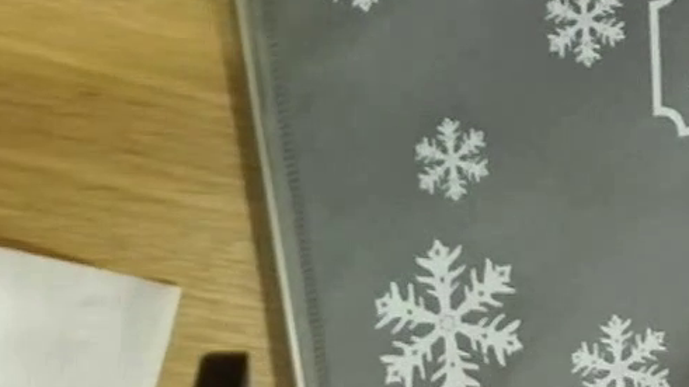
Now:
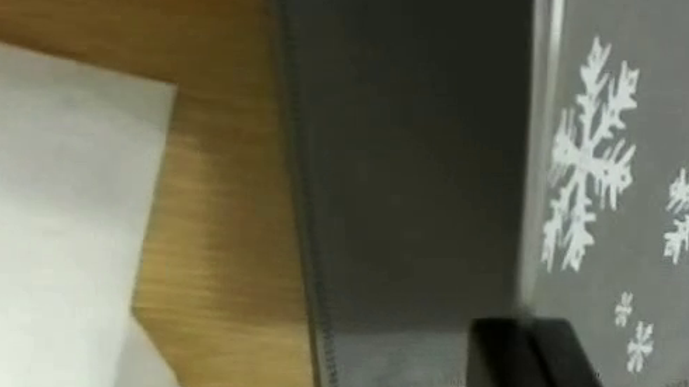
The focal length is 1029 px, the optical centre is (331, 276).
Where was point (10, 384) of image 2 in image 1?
out of view
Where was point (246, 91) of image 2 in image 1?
[241, 292]
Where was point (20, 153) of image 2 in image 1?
[44, 346]
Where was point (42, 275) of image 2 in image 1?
out of view
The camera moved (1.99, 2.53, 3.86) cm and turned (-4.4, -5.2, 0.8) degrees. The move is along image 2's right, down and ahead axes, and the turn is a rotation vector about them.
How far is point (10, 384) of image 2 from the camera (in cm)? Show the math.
Match in image 1: out of view, so can't triangulate
Depth ≈ 24.7 cm
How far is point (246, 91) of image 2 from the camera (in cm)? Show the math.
Match in image 1: (241, 292)
Lens distortion: small
Corrected for the turn = (241, 292) rotated by (4.4, 5.2, -0.8) degrees = (334, 214)
Shift in y = 214 - 91 = 123 px
Pixels from centre = 214 - 276 = -62 px
Depth = (focal length · move down - pixels from centre · move ahead) / shift = (1029 · 2.53 - (-62) · 3.86) / 123 = (2603.37 - (-239.32)) / 123 = 2842.69 / 123 = 23.1 cm
